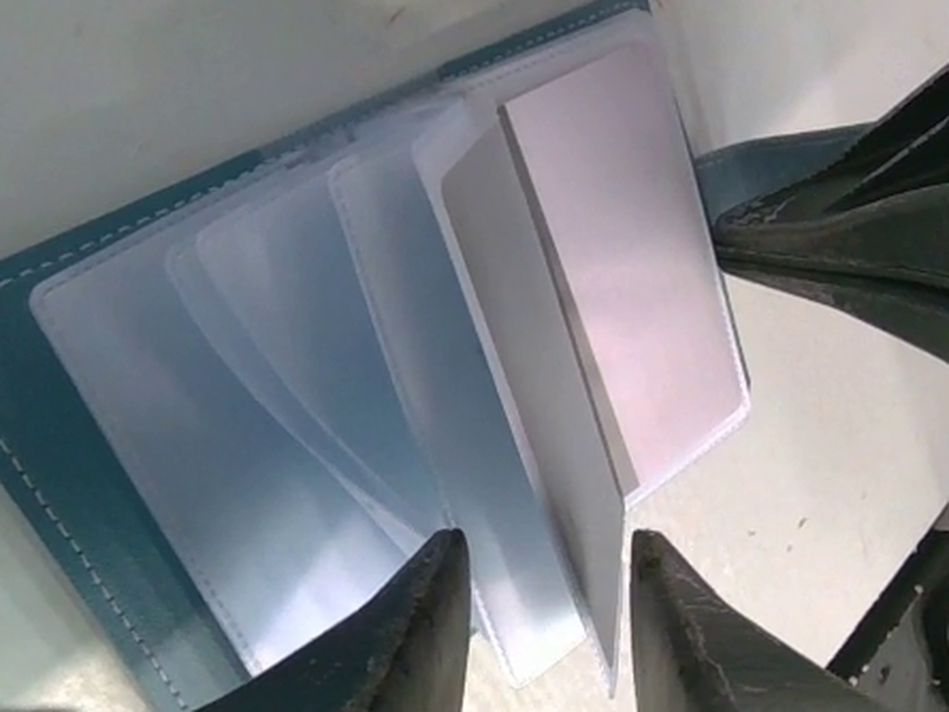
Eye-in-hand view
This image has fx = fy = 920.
1. remaining TCP advance to the whitish card @ column 625, row 265 in cm?
Approximately 6.6cm.
2. What's the along-axis gap between the gripper tips and the card holder @ column 11, row 382 in cm?
1.0cm from the fingertips.
3. Is the card holder @ column 11, row 382 left or right of the robot hand?
I'm going with left.
4. Where is the whitish card @ column 625, row 265 left-right relative to the gripper fingers, and how far in cm?
Should be 1.6cm to the right.
